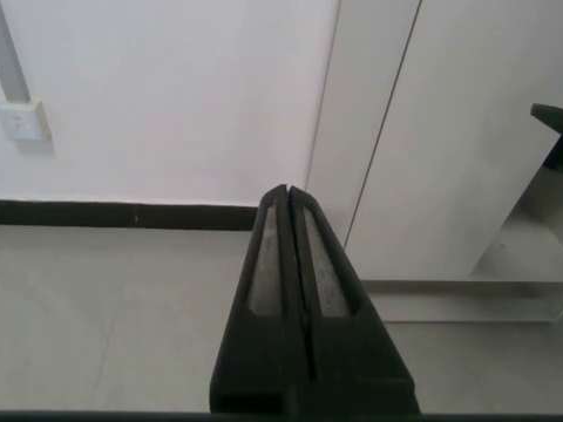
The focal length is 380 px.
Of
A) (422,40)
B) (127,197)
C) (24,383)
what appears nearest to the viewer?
(422,40)

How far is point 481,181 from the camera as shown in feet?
1.409

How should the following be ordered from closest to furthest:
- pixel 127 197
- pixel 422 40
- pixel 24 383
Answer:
pixel 422 40 < pixel 24 383 < pixel 127 197

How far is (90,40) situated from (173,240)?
12.36 inches

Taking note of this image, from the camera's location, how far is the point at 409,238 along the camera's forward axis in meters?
0.471

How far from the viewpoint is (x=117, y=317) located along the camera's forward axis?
51.6 cm

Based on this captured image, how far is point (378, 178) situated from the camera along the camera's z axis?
40.4 centimetres

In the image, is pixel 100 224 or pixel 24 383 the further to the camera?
pixel 100 224

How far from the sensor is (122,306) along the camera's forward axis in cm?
52.8

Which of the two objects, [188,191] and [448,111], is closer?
[448,111]

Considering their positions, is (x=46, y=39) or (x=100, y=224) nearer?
(x=46, y=39)

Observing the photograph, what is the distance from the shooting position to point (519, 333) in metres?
0.621

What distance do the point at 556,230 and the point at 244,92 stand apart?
1.664 ft

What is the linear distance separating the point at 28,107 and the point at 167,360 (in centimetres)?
37.9

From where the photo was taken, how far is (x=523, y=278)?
535 millimetres

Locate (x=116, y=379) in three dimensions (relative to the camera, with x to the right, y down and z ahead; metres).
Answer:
(-0.208, 0.212, 0.458)

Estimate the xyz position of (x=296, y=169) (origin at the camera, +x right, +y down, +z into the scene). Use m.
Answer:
(0.022, -0.067, 0.610)

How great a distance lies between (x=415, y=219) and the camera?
0.452m

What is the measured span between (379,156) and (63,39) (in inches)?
15.93

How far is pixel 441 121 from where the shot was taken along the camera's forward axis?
37.2 centimetres

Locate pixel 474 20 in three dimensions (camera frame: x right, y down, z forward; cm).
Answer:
(15.6, -15.5, 31.6)

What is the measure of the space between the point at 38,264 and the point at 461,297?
2.183ft

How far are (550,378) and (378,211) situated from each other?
1.310ft
